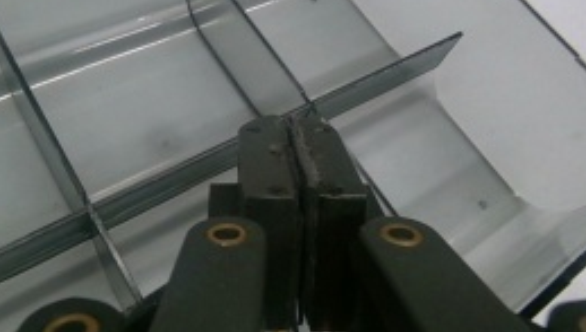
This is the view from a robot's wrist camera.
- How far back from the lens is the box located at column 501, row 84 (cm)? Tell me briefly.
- Roughly 15.1 cm.
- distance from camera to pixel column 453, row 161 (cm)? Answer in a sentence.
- I'd estimate 16.3 cm.
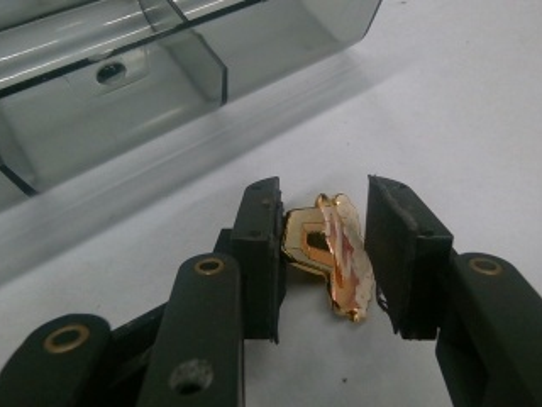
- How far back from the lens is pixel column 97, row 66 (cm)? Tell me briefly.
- Roughly 7.7 cm.
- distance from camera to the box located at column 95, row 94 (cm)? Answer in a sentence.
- I'd estimate 8.3 cm.
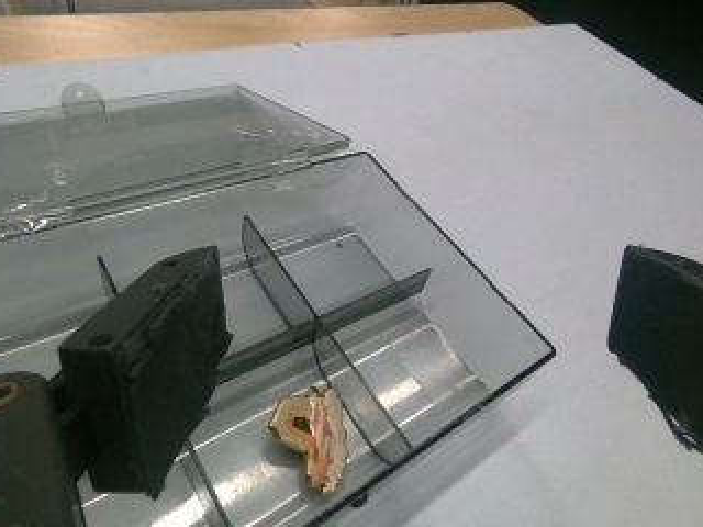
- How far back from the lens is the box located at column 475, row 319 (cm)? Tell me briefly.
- Roughly 19.8 cm.
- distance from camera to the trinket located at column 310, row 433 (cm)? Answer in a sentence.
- I'd estimate 16.8 cm.
